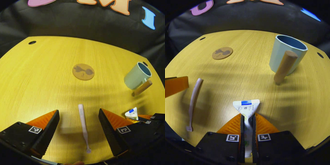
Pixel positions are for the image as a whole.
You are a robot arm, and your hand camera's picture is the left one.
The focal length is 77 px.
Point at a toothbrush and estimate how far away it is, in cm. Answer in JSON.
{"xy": [83, 126], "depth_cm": 16.5}
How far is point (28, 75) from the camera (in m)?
0.24
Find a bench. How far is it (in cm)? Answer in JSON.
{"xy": [26, 82], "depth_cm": 21.8}
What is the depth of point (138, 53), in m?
0.52
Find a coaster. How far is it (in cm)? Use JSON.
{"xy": [83, 72], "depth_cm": 29.0}
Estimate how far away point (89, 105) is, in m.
0.21
